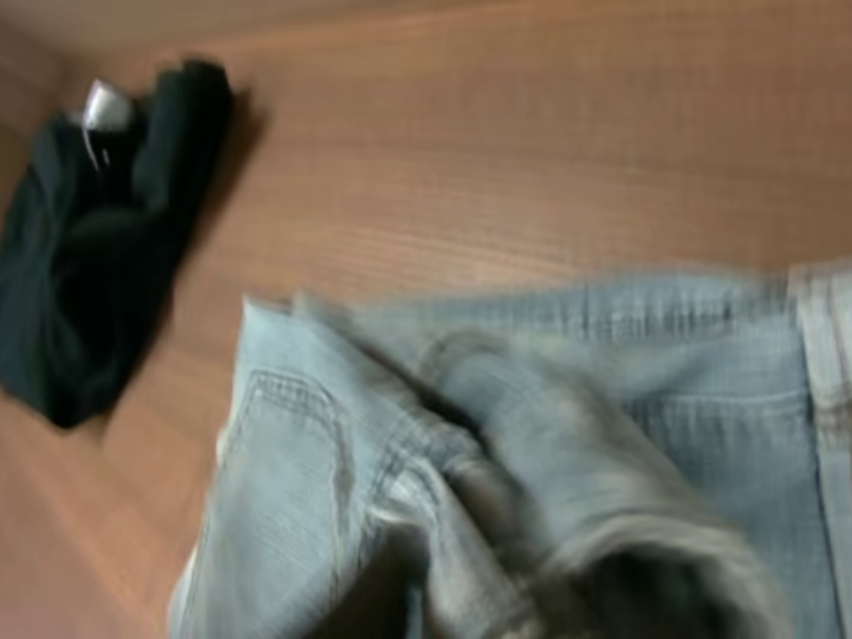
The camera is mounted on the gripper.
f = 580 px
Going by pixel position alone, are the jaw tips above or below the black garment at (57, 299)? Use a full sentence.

In the shot, the jaw tips are below the black garment at (57, 299).

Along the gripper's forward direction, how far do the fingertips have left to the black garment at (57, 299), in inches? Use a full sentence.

The along-axis distance from the fingertips to the black garment at (57, 299) works out to 9.8 inches.

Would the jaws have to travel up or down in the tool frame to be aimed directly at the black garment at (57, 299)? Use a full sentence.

In the gripper frame, pointing straight at the black garment at (57, 299) requires the gripper to move down.

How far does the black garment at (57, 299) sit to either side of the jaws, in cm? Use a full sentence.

The left-right offset of the black garment at (57, 299) with respect to the end effector is 27.4 centimeters left.

